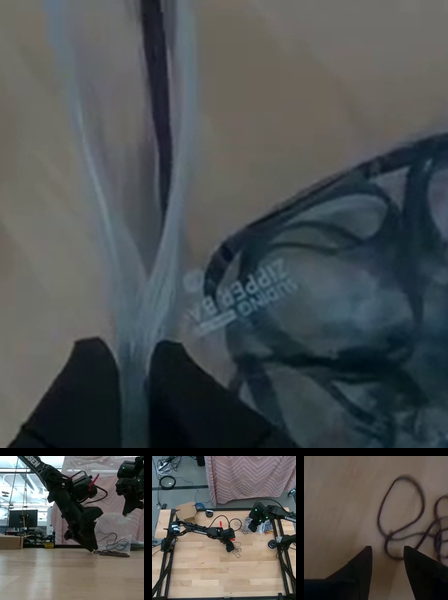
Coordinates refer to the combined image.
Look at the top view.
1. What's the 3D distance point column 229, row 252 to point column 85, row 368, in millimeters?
139 mm
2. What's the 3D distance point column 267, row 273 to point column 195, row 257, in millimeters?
37 mm
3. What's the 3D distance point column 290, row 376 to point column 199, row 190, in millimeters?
74 mm
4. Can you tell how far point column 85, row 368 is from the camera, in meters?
0.09 m
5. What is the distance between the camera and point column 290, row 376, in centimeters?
22 cm
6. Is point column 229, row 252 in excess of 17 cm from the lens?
yes
